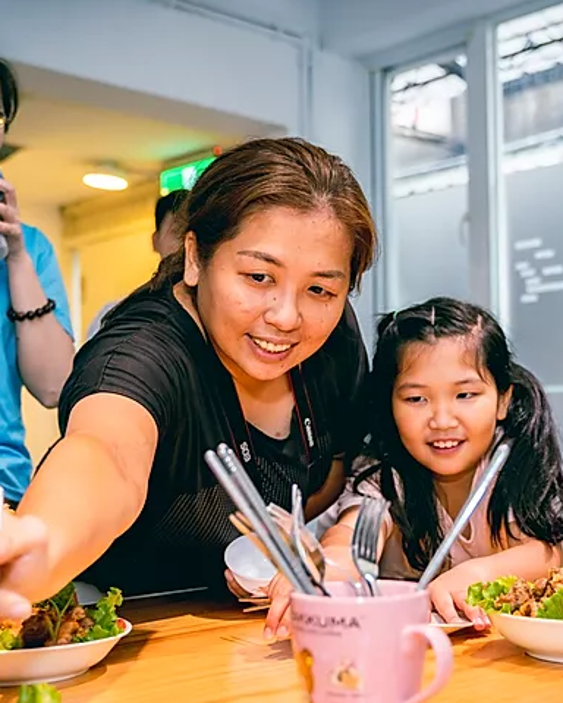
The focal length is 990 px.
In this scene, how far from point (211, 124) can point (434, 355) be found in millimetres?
2243

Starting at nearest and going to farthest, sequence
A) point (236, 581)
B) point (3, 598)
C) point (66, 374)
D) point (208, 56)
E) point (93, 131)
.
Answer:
point (3, 598)
point (236, 581)
point (66, 374)
point (208, 56)
point (93, 131)

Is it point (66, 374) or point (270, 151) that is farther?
point (66, 374)

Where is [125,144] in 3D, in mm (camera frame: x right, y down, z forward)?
(-704, -932, 4508)

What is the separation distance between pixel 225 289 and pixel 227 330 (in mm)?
56

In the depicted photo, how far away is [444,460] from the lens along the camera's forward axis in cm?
152

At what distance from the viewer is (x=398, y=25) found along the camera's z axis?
3.60 metres

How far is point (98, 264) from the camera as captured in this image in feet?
18.3

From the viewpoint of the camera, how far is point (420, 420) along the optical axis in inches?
59.8

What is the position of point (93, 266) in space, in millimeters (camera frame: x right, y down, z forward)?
(-1063, -479, 5620)

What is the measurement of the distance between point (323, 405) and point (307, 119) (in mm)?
2422

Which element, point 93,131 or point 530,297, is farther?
point 93,131

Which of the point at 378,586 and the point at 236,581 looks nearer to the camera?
the point at 378,586

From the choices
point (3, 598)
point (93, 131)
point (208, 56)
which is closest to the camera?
point (3, 598)

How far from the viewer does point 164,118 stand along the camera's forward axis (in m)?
3.50

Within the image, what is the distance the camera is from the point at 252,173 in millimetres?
1282

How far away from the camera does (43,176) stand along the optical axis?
509 centimetres

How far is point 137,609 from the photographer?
1233mm

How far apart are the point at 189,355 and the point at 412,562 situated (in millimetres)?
481

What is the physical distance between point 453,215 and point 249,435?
2.61 meters

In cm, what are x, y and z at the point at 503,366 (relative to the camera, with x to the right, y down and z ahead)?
(36, 2, 159)

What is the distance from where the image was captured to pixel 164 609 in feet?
4.02

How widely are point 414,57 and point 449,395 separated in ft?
8.38
